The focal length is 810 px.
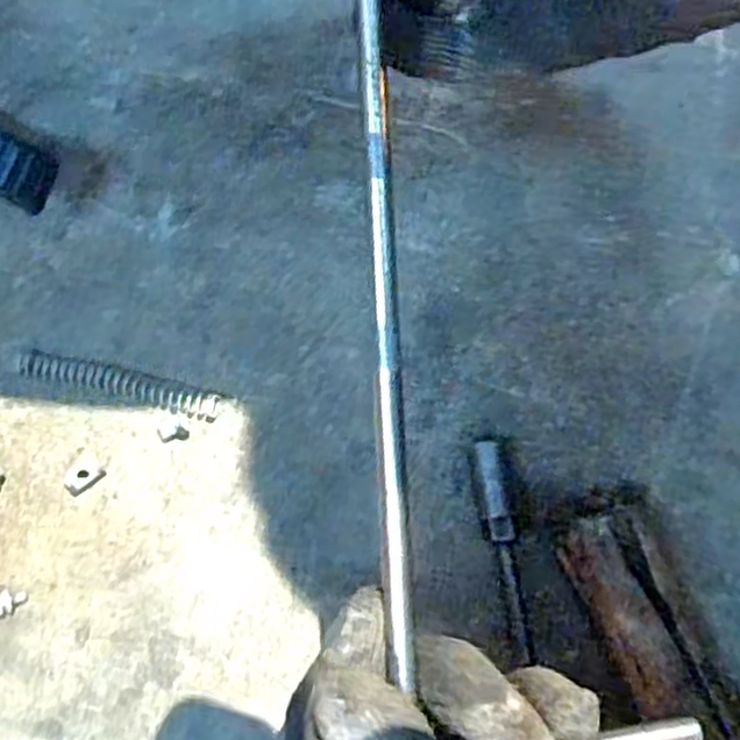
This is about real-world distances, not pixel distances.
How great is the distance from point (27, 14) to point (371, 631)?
472 millimetres

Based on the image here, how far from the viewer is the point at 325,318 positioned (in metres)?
0.457

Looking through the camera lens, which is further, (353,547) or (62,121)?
(62,121)

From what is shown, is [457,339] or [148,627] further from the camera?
[457,339]

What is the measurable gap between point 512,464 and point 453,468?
0.031 m

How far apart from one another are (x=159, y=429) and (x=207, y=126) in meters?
0.194

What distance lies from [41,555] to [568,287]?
1.050 feet

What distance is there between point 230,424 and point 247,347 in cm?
4.5

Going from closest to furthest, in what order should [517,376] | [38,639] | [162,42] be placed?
[38,639] → [517,376] → [162,42]

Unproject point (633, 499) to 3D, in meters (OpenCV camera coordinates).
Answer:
(0.135, 0.066, 0.437)

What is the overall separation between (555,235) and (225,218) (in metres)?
0.194

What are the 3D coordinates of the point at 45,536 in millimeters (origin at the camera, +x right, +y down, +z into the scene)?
(-168, 86, 411)

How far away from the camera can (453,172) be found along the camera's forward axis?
1.592ft

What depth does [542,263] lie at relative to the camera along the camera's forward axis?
18.58 inches

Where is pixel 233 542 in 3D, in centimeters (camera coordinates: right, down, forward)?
(-7.1, 8.8, 41.7)

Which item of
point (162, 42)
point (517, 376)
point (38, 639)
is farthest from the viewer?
point (162, 42)

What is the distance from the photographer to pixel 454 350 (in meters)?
0.454

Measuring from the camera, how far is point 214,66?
1.644ft

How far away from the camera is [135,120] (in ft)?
1.596

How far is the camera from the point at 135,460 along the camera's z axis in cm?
42.2

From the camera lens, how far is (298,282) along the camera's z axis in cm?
46.4

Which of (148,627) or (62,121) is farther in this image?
(62,121)

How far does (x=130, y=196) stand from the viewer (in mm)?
469
